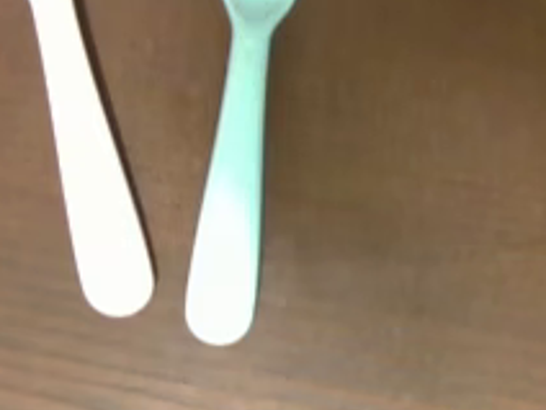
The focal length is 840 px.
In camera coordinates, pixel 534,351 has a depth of 28.3 cm.
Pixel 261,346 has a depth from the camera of 28.8 cm.
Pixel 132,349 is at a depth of 29.1 cm.
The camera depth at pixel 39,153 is 29.8 cm.
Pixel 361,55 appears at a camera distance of 29.5 cm.
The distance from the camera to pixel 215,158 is 29.2 cm.
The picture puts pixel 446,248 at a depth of 28.8 cm.
